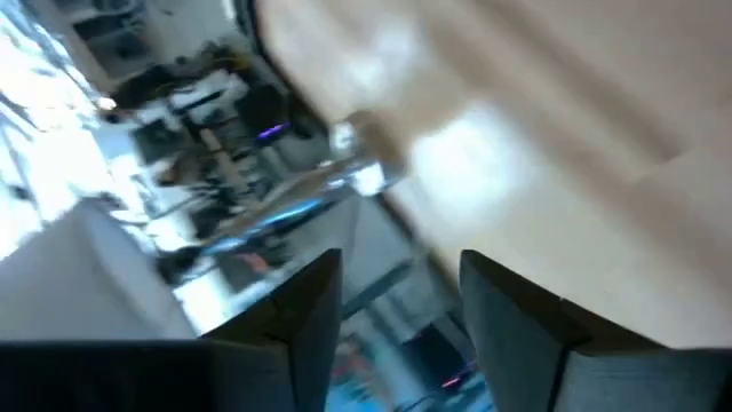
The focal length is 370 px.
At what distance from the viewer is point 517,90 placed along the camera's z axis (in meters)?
0.292

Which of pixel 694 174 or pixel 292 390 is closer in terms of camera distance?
pixel 292 390

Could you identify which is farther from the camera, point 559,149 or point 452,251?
point 452,251

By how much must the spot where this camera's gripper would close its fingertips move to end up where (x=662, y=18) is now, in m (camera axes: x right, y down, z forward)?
(0.145, -0.119, 0.084)

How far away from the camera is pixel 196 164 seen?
3.472m

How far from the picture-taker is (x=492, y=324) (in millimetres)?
84

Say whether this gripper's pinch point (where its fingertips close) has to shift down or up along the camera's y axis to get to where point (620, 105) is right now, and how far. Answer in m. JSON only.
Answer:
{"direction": "up", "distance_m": 0.084}

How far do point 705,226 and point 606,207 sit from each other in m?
0.060

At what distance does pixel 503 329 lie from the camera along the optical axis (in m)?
0.078

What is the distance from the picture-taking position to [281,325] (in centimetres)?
6.3

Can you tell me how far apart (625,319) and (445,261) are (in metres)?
0.258

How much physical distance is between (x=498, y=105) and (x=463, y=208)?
0.500 ft

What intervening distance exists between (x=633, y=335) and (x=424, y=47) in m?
0.342

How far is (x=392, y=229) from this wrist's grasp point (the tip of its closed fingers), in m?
0.534

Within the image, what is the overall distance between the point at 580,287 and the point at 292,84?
0.600 meters

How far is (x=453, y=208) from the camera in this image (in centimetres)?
46.0

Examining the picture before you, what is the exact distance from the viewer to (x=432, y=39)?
34.0cm

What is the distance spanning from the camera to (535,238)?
1.186ft

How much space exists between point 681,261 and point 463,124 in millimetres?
204

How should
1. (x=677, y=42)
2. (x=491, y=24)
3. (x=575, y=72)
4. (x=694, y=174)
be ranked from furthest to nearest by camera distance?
(x=491, y=24)
(x=575, y=72)
(x=694, y=174)
(x=677, y=42)

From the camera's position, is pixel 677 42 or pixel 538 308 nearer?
pixel 538 308

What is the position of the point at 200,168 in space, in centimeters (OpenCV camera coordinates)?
(-157.6, -37.5, 346.1)

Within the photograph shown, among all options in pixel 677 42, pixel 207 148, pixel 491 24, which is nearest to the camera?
pixel 677 42

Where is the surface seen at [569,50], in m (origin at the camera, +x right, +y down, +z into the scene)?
(0.132, -0.104, 0.242)

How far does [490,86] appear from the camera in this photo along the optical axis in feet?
1.027

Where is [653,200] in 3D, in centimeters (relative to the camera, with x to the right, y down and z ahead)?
(19.1, -0.5, 24.6)

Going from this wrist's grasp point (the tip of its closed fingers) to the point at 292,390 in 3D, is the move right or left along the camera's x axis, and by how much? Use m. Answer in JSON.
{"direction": "left", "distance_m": 0.023}
